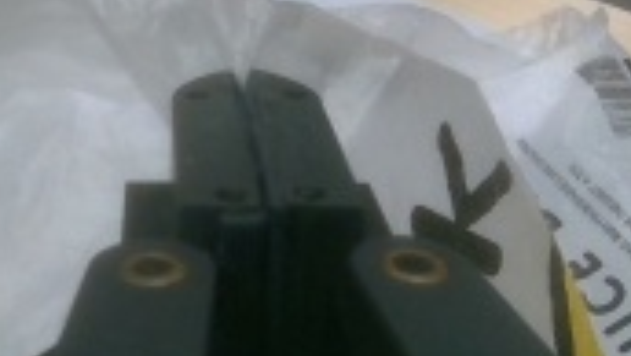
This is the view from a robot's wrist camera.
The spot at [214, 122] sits 10.3 centimeters from the camera.
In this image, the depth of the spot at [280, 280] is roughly 8.3 centimeters.
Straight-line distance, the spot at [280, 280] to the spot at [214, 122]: 2.8 centimeters.
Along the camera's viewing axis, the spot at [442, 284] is 7.3 centimeters out.
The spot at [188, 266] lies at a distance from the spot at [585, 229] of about 28.0 centimeters.
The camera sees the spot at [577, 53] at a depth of 35.3 centimeters.
